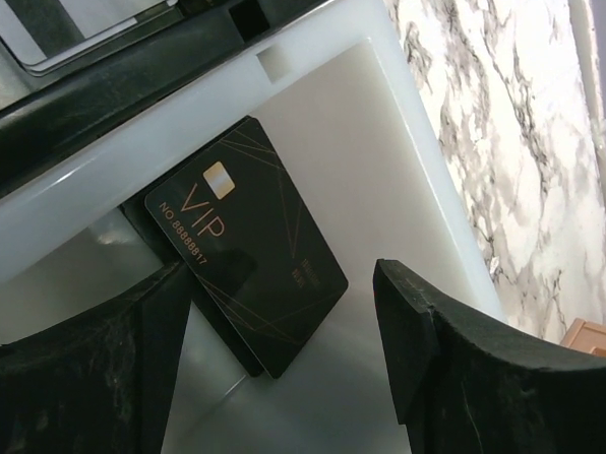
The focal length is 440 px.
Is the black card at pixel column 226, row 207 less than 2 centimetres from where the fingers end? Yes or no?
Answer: no
